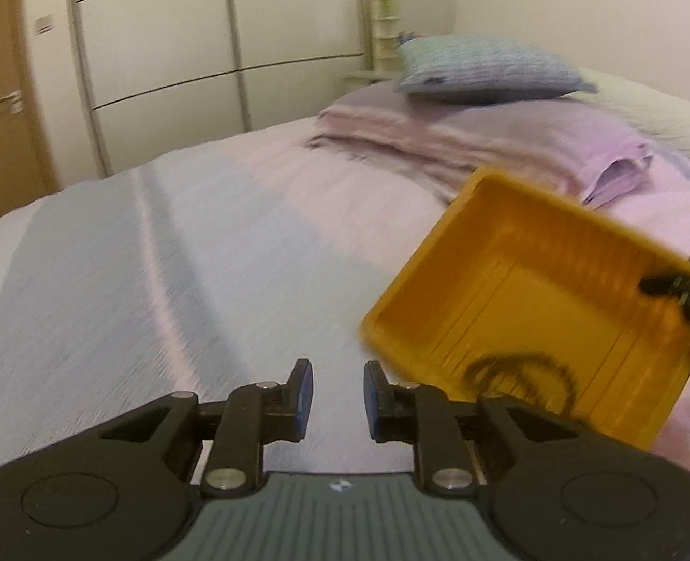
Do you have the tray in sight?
Yep.
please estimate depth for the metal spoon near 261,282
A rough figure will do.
This image doesn't seem to have a metal spoon in it.
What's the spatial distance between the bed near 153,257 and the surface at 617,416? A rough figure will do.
The distance is about 25 inches.
